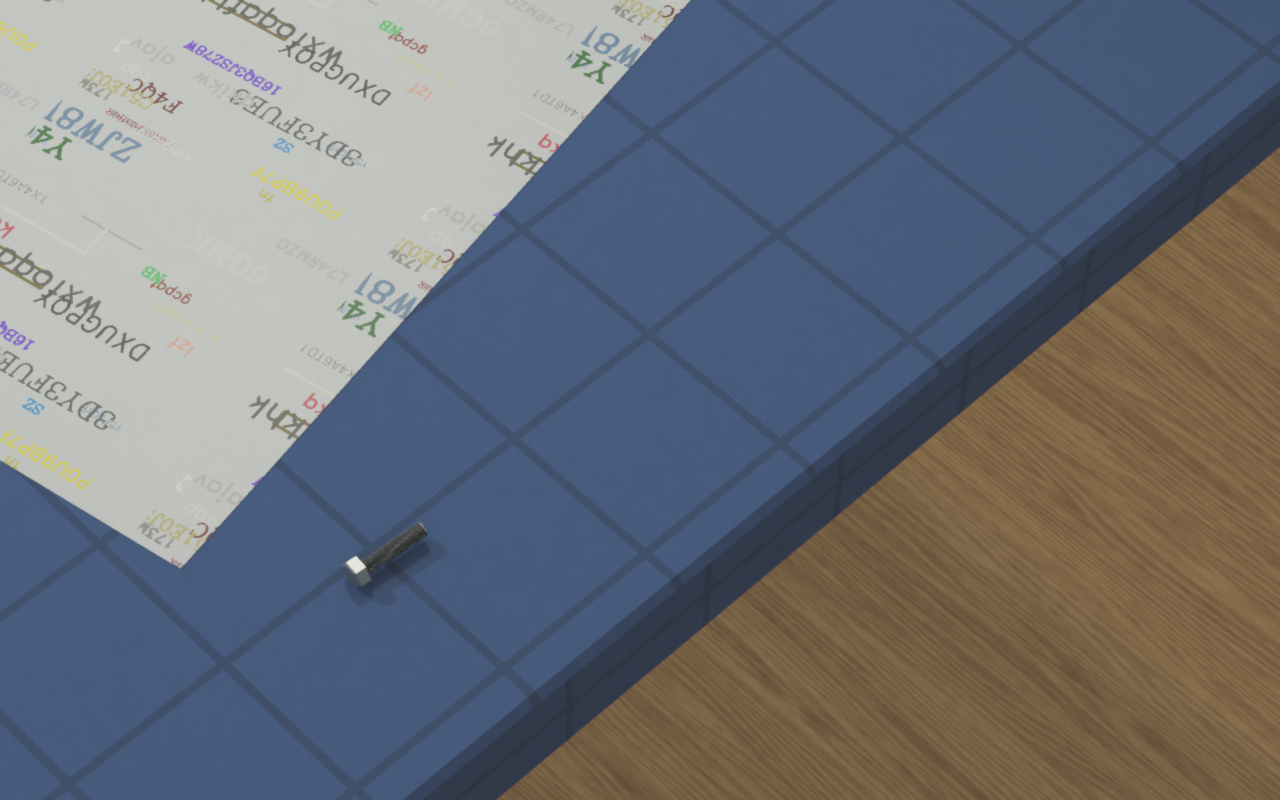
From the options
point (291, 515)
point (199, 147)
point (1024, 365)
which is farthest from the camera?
point (1024, 365)

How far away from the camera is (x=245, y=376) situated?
789mm

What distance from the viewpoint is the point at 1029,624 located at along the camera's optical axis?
1.78 metres

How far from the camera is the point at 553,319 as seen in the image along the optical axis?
800mm

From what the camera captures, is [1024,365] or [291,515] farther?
[1024,365]

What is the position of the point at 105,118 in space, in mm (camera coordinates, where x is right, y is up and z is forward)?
(-130, 69, 834)

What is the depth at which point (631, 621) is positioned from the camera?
0.75 metres

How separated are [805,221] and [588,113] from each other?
6.2 centimetres

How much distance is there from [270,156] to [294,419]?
0.258 feet

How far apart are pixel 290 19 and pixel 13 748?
0.21m

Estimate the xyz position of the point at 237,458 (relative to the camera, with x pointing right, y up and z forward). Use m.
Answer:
(-0.091, -0.013, 0.776)

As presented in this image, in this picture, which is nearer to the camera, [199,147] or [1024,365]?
[199,147]

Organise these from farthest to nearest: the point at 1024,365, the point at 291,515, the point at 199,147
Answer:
the point at 1024,365
the point at 199,147
the point at 291,515

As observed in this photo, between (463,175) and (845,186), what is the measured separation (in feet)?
0.30

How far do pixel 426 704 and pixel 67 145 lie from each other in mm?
181

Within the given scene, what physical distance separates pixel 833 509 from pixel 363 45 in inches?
6.63

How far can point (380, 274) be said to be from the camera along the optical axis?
80.7 centimetres

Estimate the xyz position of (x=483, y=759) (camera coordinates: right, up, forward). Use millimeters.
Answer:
(-34, -78, 738)

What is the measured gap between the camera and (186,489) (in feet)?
2.53

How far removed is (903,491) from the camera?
5.983ft

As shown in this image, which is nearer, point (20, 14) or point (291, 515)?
point (291, 515)

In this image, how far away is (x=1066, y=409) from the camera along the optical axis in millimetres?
1856

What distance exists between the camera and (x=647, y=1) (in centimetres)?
85.8
